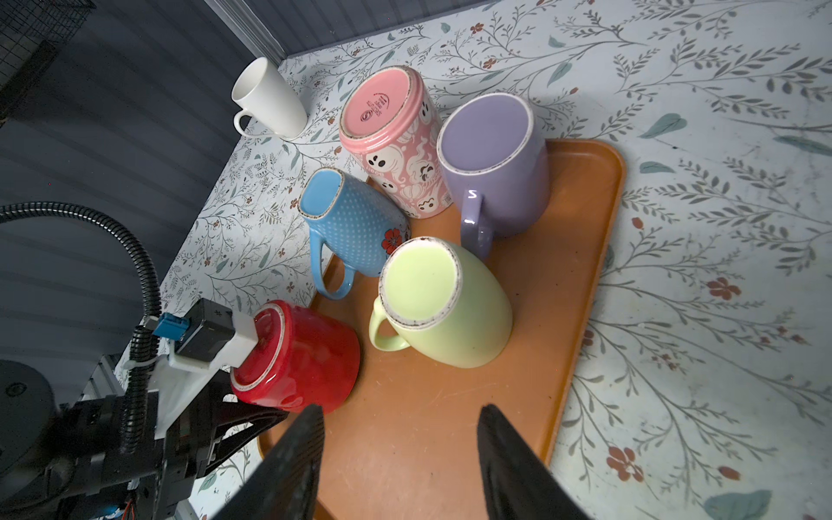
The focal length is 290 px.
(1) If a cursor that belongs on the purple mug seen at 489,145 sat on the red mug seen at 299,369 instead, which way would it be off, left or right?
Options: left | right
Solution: left
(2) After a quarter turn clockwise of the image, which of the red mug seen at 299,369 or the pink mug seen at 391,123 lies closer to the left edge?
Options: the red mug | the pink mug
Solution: the red mug
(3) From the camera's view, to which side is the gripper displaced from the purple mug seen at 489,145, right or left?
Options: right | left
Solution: left
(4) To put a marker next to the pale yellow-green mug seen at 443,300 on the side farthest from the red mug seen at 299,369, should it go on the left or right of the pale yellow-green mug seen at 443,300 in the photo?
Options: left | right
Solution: right
